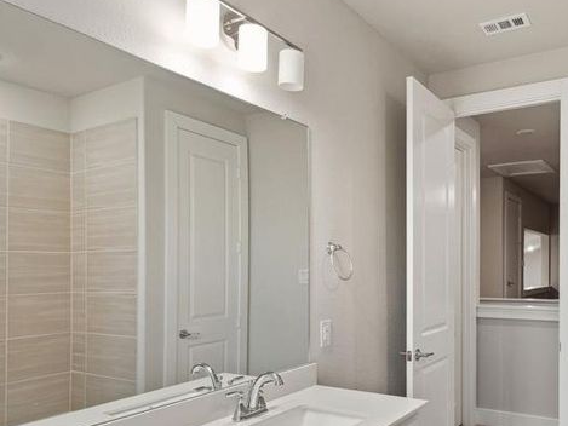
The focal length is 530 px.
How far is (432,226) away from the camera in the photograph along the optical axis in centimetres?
277

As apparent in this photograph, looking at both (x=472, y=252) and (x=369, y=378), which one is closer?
(x=369, y=378)

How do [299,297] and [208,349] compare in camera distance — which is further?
[299,297]

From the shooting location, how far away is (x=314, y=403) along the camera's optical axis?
1.82m

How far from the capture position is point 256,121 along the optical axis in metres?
1.99

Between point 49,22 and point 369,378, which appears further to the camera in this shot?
point 369,378

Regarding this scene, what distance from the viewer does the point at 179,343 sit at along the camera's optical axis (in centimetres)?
165

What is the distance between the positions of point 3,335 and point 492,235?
5753mm

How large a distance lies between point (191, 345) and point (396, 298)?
1487 millimetres

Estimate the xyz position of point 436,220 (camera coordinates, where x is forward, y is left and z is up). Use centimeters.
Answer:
(283, -85, -4)

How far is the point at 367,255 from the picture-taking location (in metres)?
2.61

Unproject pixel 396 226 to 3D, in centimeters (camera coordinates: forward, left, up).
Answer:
(291, -64, -8)

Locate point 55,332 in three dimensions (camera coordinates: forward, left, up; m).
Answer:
(1.34, 0.54, -0.29)

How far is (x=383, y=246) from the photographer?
109 inches

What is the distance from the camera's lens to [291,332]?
6.80 ft

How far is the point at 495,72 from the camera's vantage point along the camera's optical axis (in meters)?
3.09

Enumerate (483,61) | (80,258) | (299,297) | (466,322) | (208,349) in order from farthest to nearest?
1. (466,322)
2. (483,61)
3. (299,297)
4. (208,349)
5. (80,258)

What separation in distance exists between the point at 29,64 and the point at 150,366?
2.70 feet

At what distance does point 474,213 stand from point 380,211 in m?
1.51

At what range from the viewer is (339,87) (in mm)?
2503

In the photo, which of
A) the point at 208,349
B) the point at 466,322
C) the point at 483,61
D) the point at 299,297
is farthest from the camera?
the point at 466,322

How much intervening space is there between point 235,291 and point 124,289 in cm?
45

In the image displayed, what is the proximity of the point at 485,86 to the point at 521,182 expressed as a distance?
402 cm
